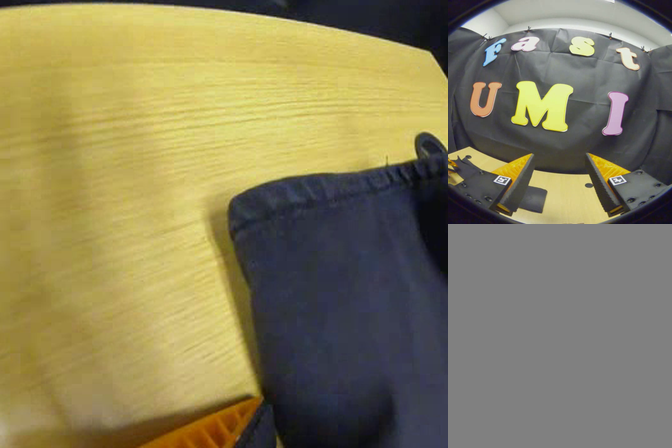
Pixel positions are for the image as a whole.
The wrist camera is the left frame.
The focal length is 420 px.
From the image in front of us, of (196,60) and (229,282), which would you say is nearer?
(229,282)

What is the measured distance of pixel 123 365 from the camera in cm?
13.5

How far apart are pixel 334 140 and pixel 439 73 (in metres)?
0.270

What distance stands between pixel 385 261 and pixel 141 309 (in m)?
0.127

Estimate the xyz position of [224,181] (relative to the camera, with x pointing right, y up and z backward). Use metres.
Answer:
(0.000, 0.022, -0.188)

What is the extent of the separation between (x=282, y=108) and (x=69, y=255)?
15.1 cm

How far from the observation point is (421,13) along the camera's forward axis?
462 millimetres

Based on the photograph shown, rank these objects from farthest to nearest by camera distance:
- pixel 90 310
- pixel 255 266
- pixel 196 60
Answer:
pixel 196 60
pixel 255 266
pixel 90 310

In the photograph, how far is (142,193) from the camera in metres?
0.164

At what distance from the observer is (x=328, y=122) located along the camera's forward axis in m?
0.249

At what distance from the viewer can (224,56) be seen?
0.218 m

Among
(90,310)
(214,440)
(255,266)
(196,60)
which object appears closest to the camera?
(214,440)

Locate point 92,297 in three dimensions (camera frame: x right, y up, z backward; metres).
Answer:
(-0.048, -0.028, -0.140)

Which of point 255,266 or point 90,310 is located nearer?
point 90,310

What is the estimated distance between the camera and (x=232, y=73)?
0.708 feet

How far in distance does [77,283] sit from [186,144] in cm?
8.4

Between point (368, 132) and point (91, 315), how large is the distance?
226 mm

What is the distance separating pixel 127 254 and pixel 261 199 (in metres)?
0.062

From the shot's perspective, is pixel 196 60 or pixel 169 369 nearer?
pixel 169 369

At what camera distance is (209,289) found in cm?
16.3

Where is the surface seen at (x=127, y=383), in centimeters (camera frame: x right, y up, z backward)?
(-3.8, -6.0, -13.3)

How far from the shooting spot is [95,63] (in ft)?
0.563

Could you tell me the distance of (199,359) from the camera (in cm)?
14.9
